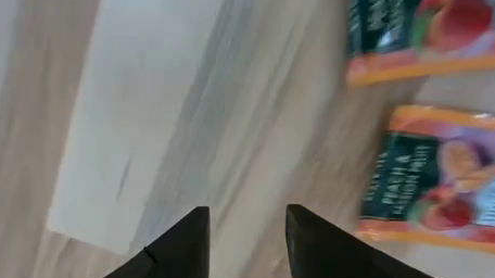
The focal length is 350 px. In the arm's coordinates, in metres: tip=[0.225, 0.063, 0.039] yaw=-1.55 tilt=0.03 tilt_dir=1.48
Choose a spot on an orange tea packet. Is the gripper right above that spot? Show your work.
Orange tea packet: pixel (462, 165)
Spot straight below the gripper: (243, 165)
Error right in the picture ≈ 0.096 m
Error up in the picture ≈ 0.001 m
Picture right, in the arm's axes = (cos(yaw), sin(yaw)) = (cos(-1.55), sin(-1.55)) = (0.021, -1.000)
Picture up, in the arm's axes = (-sin(yaw), cos(yaw)) = (1.000, 0.021)
Move = error right × picture right + error up × picture up = 0.096 × (0.021, -1.000) + 0.001 × (1.000, 0.021) = (0.003, -0.096) m
Goal = tip + move = (0.225, 0.063) + (0.003, -0.096) = (0.228, -0.033) m
Length of the move = √(0.003² + (-0.096)²) = 0.096 m
Lined up (within 0.02 m)? 0.096 ≥ 0.02, so no
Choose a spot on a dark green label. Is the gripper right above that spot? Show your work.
Dark green label: pixel (407, 171)
Spot straight below the gripper: (243, 165)
Error right in the picture ≈ 0.072 m
Error up in the picture ≈ -0.001 m
Picture right, in the arm's axes = (cos(yaw), sin(yaw)) = (cos(-1.55), sin(-1.55)) = (0.021, -1.000)
Picture up, in the arm's axes = (-sin(yaw), cos(yaw)) = (1.000, 0.021)
Move = error right × picture right + error up × picture up = 0.072 × (0.021, -1.000) + (-0.001) × (1.000, 0.021) = (0.001, -0.072) m
Goal = tip + move = (0.225, 0.063) + (0.001, -0.072) = (0.226, -0.009) m
Length of the move = √(0.001² + (-0.072)²) = 0.072 m
Lined up (within 0.02 m)? 0.072 ≥ 0.02, so no
